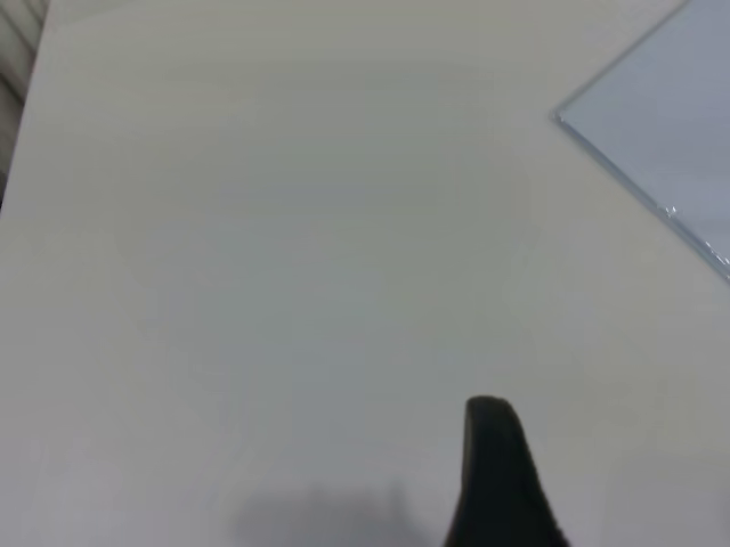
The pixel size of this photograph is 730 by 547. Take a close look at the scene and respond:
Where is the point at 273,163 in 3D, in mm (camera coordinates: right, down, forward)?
(-82, -98, 575)

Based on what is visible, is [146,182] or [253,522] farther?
[146,182]

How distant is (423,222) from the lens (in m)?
0.555

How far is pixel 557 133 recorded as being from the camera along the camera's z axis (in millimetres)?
578

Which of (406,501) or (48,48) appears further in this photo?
(48,48)

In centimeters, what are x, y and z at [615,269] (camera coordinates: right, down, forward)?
(18.6, -0.9, 53.8)

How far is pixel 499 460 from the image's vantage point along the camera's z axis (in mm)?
100

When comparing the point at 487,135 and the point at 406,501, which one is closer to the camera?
the point at 406,501

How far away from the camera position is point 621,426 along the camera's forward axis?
50.0 cm

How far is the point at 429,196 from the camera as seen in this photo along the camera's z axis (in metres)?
0.562

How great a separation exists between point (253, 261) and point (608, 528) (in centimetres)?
32.0

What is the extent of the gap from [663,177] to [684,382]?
0.542ft

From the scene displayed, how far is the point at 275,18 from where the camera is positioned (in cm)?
62.1

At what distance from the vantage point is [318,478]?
49.4 centimetres

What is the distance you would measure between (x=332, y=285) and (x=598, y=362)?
206 millimetres

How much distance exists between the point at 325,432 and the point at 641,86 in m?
0.386

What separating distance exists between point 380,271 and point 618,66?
0.893 ft

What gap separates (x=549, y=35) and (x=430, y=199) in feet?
0.617

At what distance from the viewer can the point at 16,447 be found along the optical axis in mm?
506

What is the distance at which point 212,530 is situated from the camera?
0.485 metres

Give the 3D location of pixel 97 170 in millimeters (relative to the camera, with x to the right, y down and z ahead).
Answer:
(-225, -91, 576)
